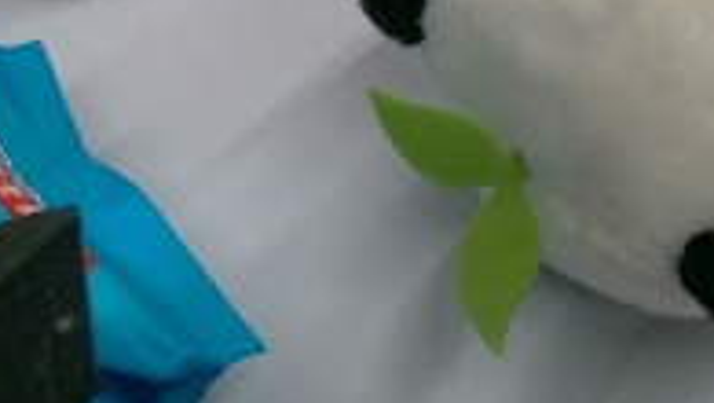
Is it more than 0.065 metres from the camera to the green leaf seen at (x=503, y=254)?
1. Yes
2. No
1. Yes
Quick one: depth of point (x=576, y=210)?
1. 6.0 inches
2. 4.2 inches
1. 6.0 inches
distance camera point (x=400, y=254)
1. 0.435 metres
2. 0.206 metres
2. 0.206 metres
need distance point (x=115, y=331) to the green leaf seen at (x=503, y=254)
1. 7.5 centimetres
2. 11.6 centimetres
1. 7.5 centimetres
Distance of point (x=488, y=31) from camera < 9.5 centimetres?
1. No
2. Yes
1. No
